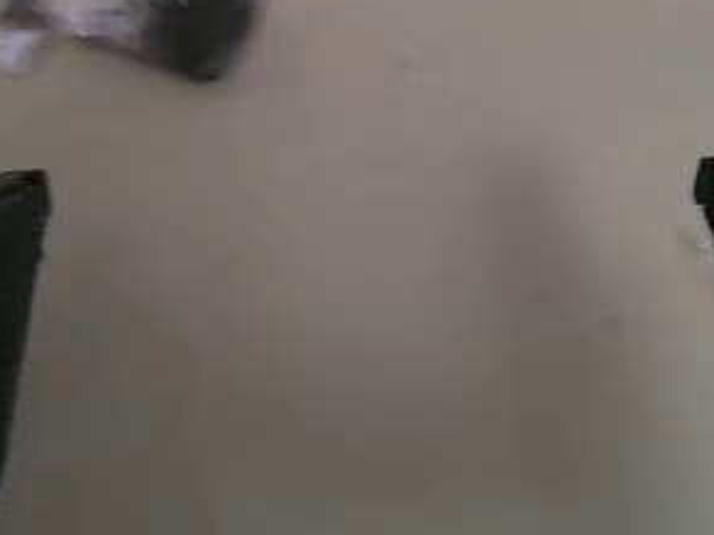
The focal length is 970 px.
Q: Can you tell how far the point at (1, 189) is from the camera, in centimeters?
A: 8 cm
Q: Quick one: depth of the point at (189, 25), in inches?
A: 5 in
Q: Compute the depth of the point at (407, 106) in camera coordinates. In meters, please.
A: 0.13 m
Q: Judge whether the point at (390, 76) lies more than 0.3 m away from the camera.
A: no
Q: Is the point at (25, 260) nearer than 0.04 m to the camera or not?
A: no
